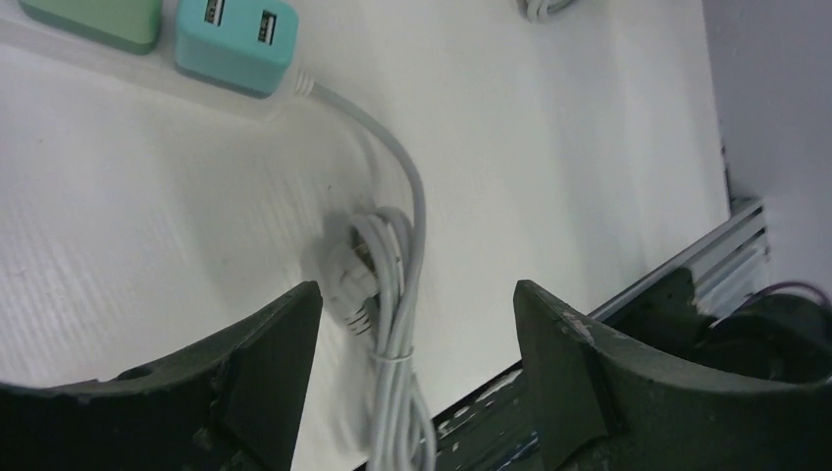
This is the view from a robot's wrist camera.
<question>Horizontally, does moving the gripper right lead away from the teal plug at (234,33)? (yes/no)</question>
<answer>yes</answer>
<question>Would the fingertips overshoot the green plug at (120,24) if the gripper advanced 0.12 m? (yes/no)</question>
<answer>yes</answer>
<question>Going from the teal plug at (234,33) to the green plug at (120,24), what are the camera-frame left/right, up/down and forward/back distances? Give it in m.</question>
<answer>left: 0.050 m / up: 0.010 m / forward: 0.012 m</answer>
